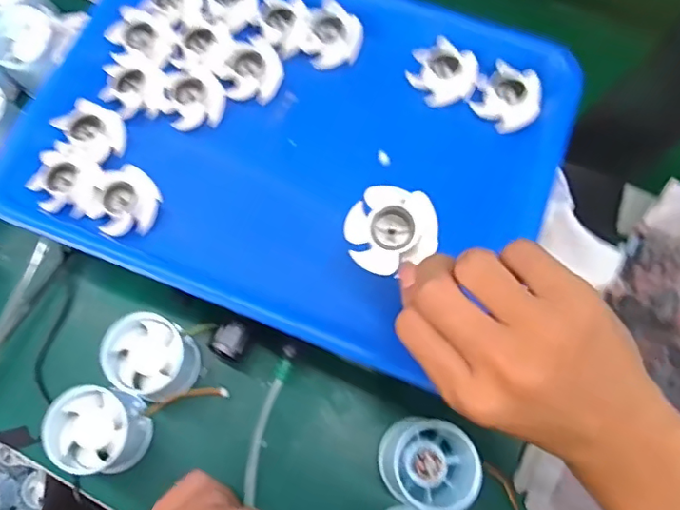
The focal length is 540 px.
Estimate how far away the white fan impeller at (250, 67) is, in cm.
37.7
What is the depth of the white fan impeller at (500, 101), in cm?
36.7
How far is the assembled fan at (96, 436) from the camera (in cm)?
35.5
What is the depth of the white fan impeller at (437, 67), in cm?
37.4
